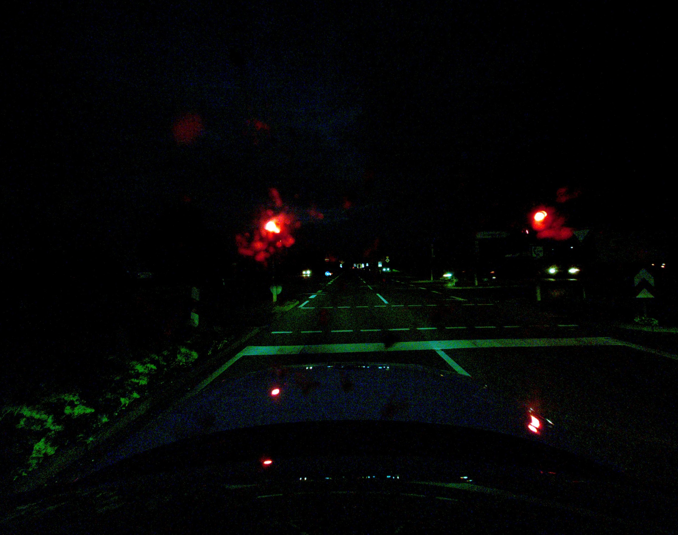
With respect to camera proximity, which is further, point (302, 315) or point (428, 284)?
point (428, 284)

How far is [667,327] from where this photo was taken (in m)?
5.52

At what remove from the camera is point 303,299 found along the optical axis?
40.7 feet

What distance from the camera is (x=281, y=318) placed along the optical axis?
7.79 metres

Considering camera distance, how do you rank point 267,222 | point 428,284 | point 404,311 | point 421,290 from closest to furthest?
point 404,311
point 267,222
point 421,290
point 428,284

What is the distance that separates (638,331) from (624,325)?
0.43m

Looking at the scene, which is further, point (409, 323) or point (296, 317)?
point (296, 317)

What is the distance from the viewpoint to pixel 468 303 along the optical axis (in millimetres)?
10321

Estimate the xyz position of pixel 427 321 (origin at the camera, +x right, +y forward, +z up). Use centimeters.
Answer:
(225, 688, -150)

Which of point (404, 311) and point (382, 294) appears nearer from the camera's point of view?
point (404, 311)

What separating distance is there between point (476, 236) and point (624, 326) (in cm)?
1241

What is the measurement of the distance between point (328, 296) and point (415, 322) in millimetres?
7131

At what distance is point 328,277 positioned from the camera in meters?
37.4

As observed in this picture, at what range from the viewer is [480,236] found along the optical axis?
1757 cm

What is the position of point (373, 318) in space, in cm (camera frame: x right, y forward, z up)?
(87, 748, -153)

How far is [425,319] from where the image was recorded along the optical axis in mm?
7247

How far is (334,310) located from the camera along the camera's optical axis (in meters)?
9.10

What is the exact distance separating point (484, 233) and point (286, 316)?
15399 millimetres

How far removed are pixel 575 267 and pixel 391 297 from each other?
67.8 feet

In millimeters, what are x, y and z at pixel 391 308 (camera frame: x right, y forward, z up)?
(1725, 9179, -1531)

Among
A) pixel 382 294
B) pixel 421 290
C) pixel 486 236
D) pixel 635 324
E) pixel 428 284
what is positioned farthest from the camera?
pixel 428 284

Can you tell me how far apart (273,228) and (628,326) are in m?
11.0

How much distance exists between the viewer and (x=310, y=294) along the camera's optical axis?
1520cm
